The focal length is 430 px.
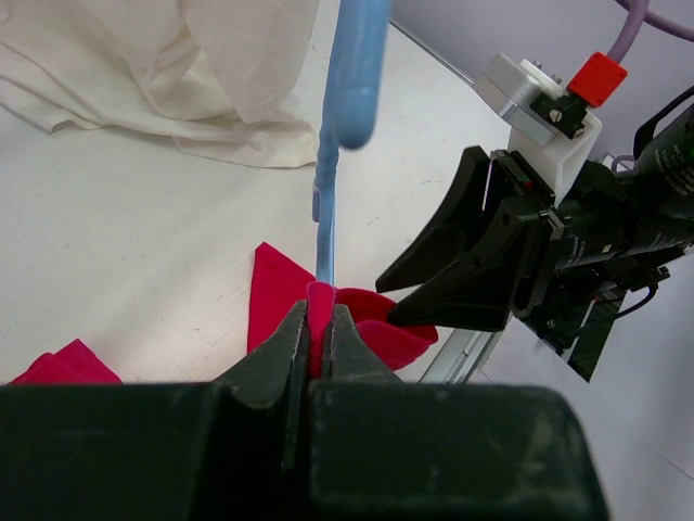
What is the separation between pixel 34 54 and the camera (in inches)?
18.29

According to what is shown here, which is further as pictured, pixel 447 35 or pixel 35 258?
pixel 447 35

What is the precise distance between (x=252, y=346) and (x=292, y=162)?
0.774 ft

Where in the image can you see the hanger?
(326, 217)

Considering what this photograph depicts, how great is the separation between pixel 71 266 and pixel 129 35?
250mm

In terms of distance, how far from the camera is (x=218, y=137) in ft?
1.611

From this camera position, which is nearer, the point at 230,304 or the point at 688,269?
the point at 230,304

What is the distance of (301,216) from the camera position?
50.1cm

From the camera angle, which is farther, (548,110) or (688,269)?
(688,269)

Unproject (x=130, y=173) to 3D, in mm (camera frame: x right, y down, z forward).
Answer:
(-228, -100, 463)

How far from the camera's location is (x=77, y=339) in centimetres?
37.2

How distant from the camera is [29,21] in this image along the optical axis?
1.581 feet

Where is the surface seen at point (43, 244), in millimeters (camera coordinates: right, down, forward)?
(-284, -19, 405)

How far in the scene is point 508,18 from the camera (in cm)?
67.0

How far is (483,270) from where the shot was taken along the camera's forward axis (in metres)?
0.255

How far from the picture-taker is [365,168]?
0.561 m

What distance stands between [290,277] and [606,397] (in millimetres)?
409

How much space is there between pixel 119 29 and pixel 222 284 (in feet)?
0.961
